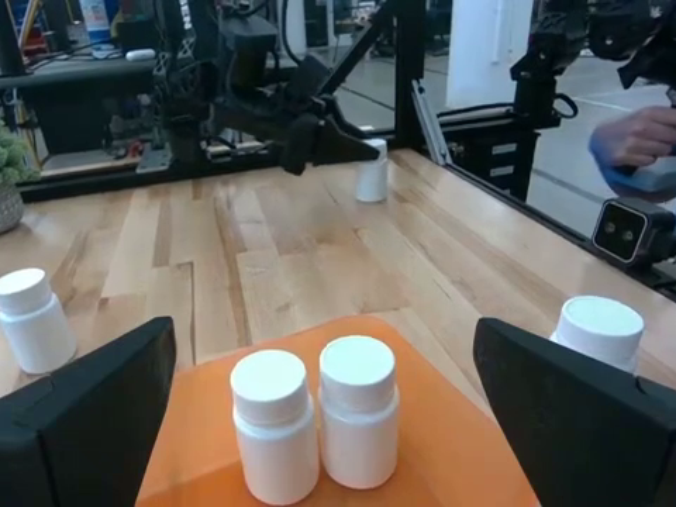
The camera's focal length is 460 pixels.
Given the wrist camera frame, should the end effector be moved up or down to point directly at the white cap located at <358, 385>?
down

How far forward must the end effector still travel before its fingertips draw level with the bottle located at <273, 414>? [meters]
0.078

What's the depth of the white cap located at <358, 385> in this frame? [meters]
0.207

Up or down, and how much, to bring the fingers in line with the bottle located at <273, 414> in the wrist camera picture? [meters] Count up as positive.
-0.086

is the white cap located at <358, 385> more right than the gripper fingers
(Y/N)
Y

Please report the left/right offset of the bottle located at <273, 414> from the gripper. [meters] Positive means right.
-0.016

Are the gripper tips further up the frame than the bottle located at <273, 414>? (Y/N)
Y

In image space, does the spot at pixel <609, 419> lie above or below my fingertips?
below

